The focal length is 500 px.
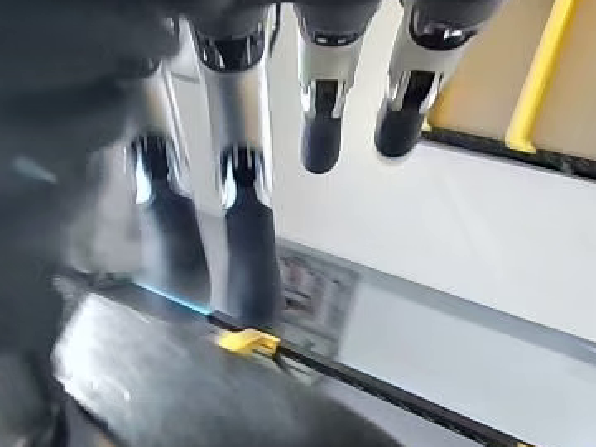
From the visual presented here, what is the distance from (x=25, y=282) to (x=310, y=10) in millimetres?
79

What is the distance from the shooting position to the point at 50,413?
76 mm

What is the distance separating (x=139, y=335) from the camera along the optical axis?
0.11 metres

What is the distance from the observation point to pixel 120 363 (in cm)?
9.6

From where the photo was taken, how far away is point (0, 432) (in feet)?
0.23

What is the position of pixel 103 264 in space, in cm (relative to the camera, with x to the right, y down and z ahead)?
(-4.9, 1.1, 12.4)

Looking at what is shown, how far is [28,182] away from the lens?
59mm

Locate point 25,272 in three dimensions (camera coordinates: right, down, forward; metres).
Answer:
(-0.035, 0.006, 0.062)

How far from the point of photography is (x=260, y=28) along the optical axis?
0.12 metres

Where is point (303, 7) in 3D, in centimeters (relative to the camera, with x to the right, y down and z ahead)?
(0.1, -4.6, 11.0)

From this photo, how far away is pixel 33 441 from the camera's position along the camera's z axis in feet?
0.24

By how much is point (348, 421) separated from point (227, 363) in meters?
0.03

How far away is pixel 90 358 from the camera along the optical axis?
0.10 metres

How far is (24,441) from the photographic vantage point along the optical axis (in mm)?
72

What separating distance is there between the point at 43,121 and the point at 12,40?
1.1 centimetres

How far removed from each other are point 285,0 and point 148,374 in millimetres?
71
